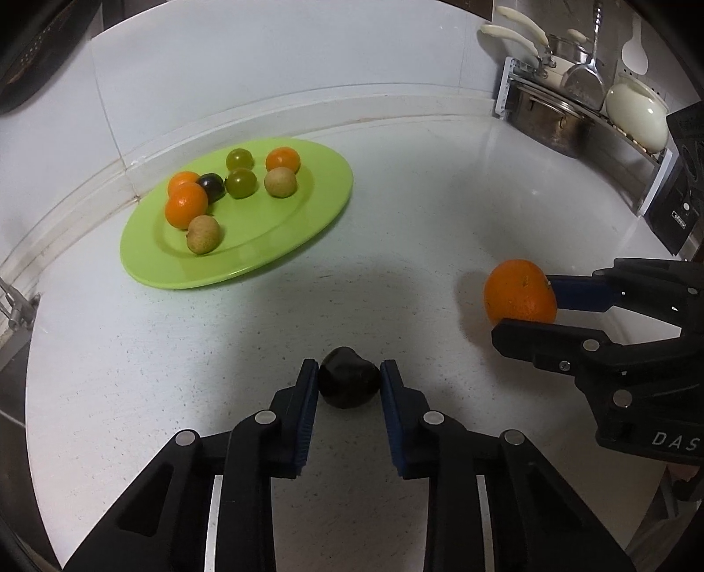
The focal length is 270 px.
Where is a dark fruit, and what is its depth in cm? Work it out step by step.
Location: (349, 383)
Endpoints: (321, 363), (372, 398)
Apparent size = sqrt((372 - 321)^2 + (398 - 363)^2) = 62 px
True size ≈ 2.7 cm
Distance = focal length * true size / apparent size = 270 * 2.7 / 62 = 11.8 cm
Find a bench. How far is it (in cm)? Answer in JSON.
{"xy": [440, 211], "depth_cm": 20.9}
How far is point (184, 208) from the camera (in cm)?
17.3
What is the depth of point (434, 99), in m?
0.371
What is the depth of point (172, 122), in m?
0.223
